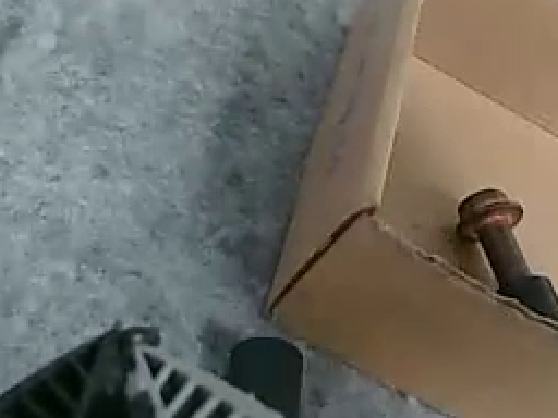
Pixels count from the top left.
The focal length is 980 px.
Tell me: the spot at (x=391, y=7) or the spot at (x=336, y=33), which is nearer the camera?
The spot at (x=391, y=7)
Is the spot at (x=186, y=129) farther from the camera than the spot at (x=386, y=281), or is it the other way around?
The spot at (x=186, y=129)
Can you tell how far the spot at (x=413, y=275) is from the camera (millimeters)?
About 234 mm
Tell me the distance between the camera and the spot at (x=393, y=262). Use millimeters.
About 233 mm
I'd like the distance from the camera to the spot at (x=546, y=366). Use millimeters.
About 246 mm
